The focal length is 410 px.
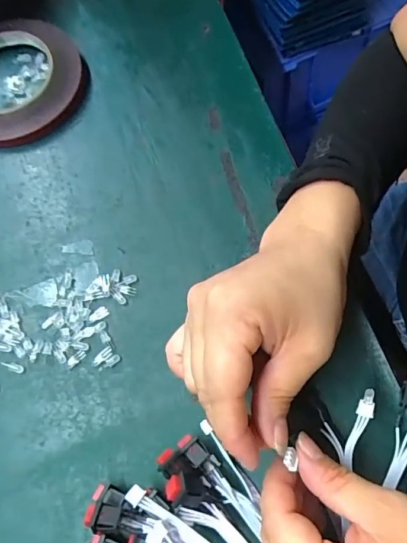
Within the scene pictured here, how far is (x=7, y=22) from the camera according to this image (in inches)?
15.74

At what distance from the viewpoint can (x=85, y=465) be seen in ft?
0.86

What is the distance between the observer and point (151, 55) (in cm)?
37.9

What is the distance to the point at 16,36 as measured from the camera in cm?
38.8

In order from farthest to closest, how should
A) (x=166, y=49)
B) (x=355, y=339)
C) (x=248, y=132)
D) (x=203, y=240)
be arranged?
(x=166, y=49) > (x=248, y=132) > (x=203, y=240) > (x=355, y=339)

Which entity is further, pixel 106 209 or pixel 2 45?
pixel 2 45

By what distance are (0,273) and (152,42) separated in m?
0.24

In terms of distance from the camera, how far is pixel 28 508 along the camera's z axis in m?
0.26

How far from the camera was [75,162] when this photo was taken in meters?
0.35

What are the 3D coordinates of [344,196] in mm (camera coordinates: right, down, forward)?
(82, -42, 234)

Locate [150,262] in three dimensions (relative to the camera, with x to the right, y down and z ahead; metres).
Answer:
(-0.037, -0.005, 0.308)

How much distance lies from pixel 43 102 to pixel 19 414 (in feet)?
0.80

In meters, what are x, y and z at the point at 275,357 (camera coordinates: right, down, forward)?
(0.035, 0.042, 0.194)

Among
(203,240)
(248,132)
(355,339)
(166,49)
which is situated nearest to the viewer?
(355,339)

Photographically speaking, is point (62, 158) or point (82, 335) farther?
point (62, 158)

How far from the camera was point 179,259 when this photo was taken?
1.006 feet

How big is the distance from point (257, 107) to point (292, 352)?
0.23 metres

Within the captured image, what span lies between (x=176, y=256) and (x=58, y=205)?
0.10 metres

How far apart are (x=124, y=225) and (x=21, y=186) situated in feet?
0.30

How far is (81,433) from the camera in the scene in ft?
0.89

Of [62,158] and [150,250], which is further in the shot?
[62,158]

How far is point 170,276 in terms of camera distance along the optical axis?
30.3 cm

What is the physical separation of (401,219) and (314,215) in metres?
0.21
